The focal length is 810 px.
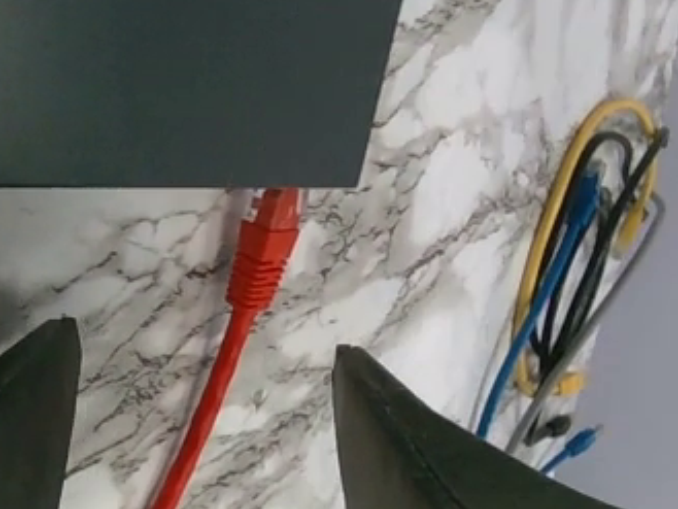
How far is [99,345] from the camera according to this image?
16.9cm

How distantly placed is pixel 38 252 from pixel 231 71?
0.050 m

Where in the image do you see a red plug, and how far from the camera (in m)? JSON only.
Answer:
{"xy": [266, 246], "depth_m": 0.187}

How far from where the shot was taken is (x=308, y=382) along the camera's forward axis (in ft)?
0.851

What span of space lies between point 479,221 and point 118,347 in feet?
0.692

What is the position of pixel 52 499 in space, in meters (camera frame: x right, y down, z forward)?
(-0.047, 0.040, 0.126)

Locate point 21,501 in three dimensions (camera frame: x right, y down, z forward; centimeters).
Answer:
(-4.4, 3.5, 10.8)

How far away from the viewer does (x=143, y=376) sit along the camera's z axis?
0.608 ft

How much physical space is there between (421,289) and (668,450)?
47.7 centimetres

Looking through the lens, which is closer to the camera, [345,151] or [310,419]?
[345,151]

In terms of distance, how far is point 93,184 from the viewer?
0.393 ft

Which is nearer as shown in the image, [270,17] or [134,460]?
[270,17]

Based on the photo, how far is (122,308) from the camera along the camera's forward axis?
172 millimetres

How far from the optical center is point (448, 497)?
78 mm

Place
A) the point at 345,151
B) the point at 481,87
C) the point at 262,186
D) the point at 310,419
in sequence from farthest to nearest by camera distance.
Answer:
the point at 481,87, the point at 310,419, the point at 345,151, the point at 262,186

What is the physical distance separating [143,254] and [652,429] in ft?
2.076

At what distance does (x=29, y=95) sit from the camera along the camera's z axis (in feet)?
0.343

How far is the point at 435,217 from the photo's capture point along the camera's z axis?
0.310 meters
